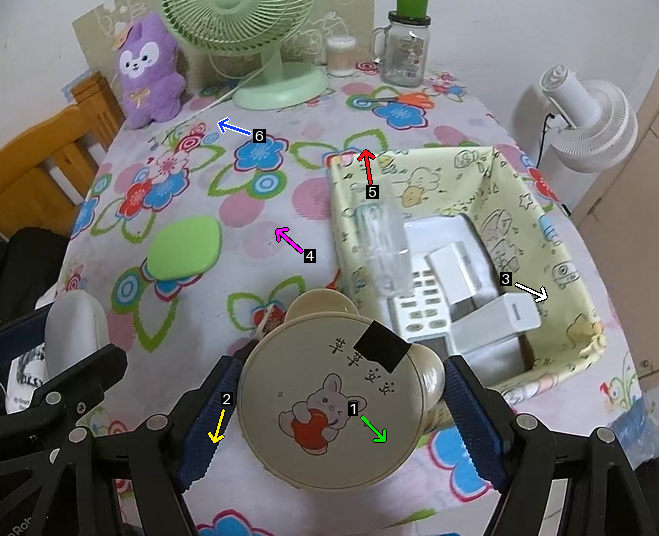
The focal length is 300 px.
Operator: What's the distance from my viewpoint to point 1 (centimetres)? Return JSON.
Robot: {"result_cm": 10.0}
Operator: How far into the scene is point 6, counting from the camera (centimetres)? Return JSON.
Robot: {"result_cm": 43.7}
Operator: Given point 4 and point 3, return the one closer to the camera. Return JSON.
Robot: {"result": "point 3"}
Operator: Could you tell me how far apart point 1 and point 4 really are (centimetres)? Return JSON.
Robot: {"result_cm": 24.9}
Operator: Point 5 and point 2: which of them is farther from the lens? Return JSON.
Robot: {"result": "point 5"}
